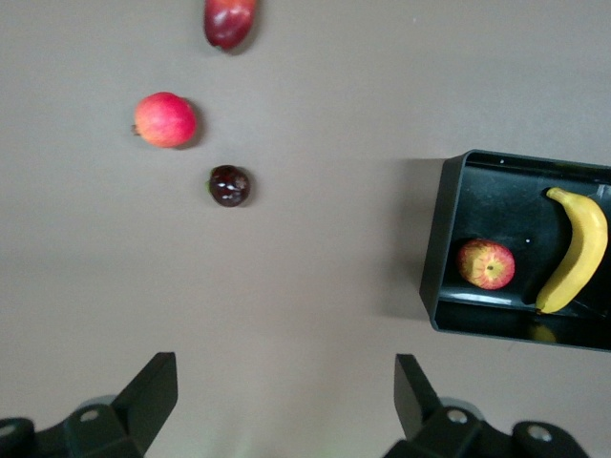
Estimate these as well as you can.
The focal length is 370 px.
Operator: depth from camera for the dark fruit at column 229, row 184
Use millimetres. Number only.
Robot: 517
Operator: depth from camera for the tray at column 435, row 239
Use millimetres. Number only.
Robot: 539
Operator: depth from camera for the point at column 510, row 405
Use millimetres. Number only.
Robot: 627
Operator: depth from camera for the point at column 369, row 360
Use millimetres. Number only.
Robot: 619
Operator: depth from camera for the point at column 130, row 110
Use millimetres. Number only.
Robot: 554
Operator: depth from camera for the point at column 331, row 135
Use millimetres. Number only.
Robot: 550
